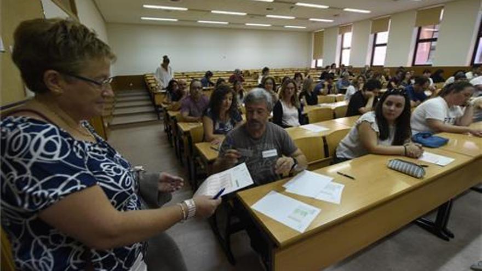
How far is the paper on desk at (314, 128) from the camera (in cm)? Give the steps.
Endpoints: (299, 126), (329, 129)
Physical size ≈ 38.7 cm
Size in pixels = √((329 - 299)² + (129 - 126)²) = 30 px
Focal length ≈ 220 px
Distance from the camera = focal length · physical size / size in pixels = 220 · 38.7 / 30 = 283.8 cm
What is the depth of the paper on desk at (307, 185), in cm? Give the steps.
Endpoints: (283, 185), (332, 178)
Physical size ≈ 32.8 cm
Size in pixels = √((332 - 283)² + (185 - 178)²) = 49 px
Distance from the camera = focal length · physical size / size in pixels = 220 · 32.8 / 49 = 147.3 cm
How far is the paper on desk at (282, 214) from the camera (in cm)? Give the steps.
Endpoints: (261, 198), (312, 221)
Physical size ≈ 30.5 cm
Size in pixels = √((312 - 261)² + (221 - 198)²) = 56 px
Distance from the camera = focal length · physical size / size in pixels = 220 · 30.5 / 56 = 119.8 cm
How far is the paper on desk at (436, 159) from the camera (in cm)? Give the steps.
Endpoints: (421, 155), (451, 162)
Physical size ≈ 25.2 cm
Size in pixels = √((451 - 421)² + (162 - 155)²) = 31 px
Distance from the camera = focal length · physical size / size in pixels = 220 · 25.2 / 31 = 178.8 cm
